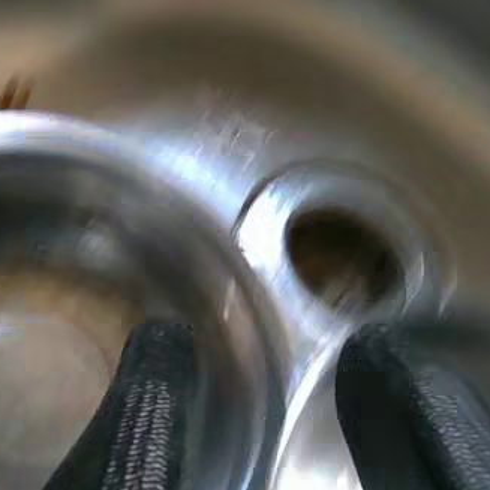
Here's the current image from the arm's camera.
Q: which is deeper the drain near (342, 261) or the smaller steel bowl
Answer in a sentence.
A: The drain sits farther back.
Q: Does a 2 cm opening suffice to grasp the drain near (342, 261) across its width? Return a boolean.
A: False
